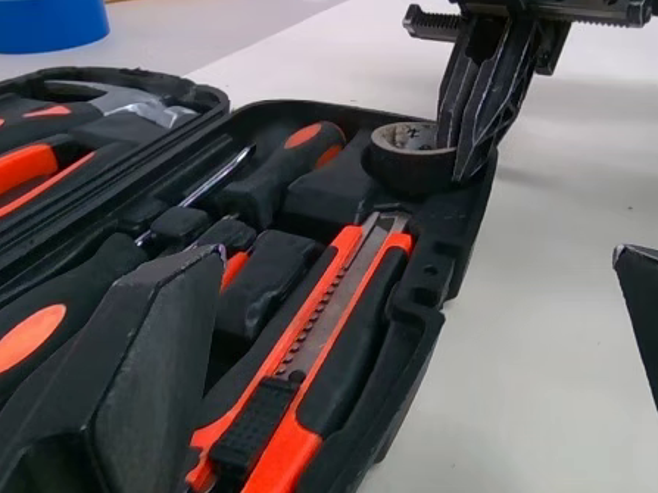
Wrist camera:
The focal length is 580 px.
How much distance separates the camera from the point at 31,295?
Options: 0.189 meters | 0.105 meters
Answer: 0.189 meters
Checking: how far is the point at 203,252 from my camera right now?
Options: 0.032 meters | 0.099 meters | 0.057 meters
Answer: 0.099 meters
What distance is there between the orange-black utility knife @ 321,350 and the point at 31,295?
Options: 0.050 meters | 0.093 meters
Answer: 0.093 meters
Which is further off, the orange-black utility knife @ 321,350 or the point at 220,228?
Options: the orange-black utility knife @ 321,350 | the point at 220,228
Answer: the point at 220,228
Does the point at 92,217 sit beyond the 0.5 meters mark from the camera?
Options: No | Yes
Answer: No
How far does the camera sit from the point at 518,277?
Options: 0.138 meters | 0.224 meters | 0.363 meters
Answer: 0.224 meters
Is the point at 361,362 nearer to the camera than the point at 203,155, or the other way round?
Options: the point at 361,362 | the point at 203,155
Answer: the point at 361,362
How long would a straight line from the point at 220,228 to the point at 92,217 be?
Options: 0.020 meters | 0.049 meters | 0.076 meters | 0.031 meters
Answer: 0.049 meters
